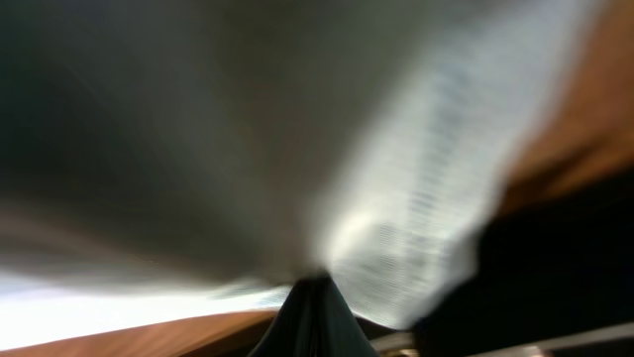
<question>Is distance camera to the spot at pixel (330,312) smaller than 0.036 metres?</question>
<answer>no</answer>
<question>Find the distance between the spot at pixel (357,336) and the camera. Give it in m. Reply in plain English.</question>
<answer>The distance from the camera to the spot at pixel (357,336) is 0.06 metres.</answer>
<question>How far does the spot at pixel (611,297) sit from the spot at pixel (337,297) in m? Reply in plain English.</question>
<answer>The spot at pixel (337,297) and the spot at pixel (611,297) sit about 0.05 metres from each other.</answer>
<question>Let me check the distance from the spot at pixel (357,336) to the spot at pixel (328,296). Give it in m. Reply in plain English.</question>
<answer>The actual distance between the spot at pixel (357,336) and the spot at pixel (328,296) is close to 0.02 metres.</answer>
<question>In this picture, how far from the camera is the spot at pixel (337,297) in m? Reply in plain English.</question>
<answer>The distance from the camera to the spot at pixel (337,297) is 0.08 metres.</answer>
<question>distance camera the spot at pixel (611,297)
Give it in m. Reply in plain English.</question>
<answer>The spot at pixel (611,297) sits 0.06 metres from the camera.</answer>
